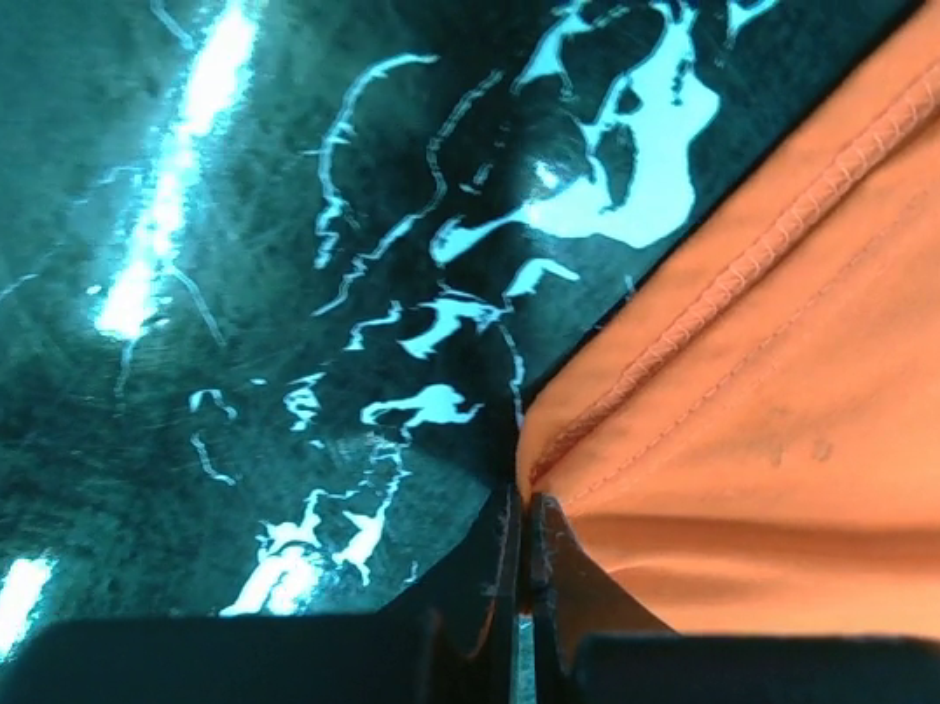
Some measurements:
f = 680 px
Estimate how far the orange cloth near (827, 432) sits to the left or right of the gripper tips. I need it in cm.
right 6.8 cm
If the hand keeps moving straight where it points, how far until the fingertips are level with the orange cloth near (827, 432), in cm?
1.8 cm
